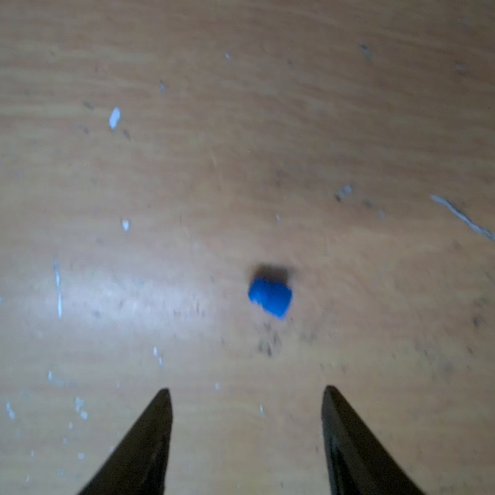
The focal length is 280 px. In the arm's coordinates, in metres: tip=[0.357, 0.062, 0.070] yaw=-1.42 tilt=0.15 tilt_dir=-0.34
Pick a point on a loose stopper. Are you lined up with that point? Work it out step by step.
Loose stopper: at (269, 295)
Going straight down, the gripper lands at: (234, 305)
Gap right in the image ≈ 0.018 m
Gap up in the image ≈ 0.010 m
Image right, in the arm's axes = (cos(yaw), sin(yaw)) = (cos(-1.42), sin(-1.42)) = (0.150, -0.989)
Image up, in the arm's axes = (-sin(yaw), cos(yaw)) = (0.989, 0.150)
Move = gap right * image right + gap up * image up = 0.018 * (0.150, -0.989) + 0.010 * (0.989, 0.150) = (0.013, -0.016) m
Target = tip + move = (0.357, 0.062) + (0.013, -0.016) = (0.370, 0.046) m
Length of the move = sqrt(0.013^2 + (-0.016)^2) = 0.021 m
Lined up (within 0.02 m)? 0.021 >= 0.02, so no
